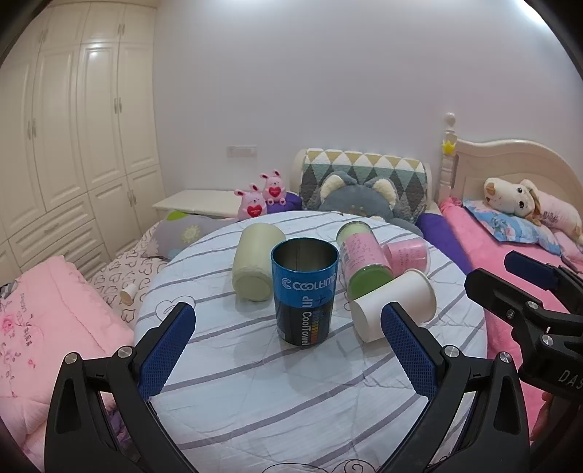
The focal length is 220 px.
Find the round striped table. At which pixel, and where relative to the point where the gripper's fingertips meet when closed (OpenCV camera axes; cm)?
(292,400), offset (0.6, 12.3, 4.7)

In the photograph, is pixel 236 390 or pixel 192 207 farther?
pixel 192 207

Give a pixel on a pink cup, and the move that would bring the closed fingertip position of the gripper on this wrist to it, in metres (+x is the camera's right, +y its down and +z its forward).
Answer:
[408, 257], offset (0.189, -0.007, 0.179)

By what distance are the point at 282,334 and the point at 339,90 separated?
1281 mm

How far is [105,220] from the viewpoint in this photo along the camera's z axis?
138.1cm

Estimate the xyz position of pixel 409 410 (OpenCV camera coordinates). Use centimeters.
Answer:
(11.9, 16.6, 14.5)

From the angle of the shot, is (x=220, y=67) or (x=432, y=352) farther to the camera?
(x=220, y=67)

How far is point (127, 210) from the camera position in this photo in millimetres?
1579

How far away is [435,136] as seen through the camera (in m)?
0.948

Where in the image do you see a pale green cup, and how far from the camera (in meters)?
[255,266], 0.288 meters

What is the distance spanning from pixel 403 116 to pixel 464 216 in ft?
2.052

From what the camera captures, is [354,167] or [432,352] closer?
[432,352]

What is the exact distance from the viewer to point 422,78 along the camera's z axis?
81.2 cm

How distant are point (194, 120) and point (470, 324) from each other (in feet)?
6.246

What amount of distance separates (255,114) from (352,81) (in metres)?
0.647

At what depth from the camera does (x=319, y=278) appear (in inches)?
7.61

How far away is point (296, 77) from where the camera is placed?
42.92 inches

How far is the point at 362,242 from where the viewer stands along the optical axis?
1.046 feet

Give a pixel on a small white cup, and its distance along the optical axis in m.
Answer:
[128,293], 0.862 m

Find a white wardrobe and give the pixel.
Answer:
(73, 127)

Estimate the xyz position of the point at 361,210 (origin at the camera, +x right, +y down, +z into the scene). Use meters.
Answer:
(0.333, -0.127, 0.957)

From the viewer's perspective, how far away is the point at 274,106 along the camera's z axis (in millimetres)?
1228
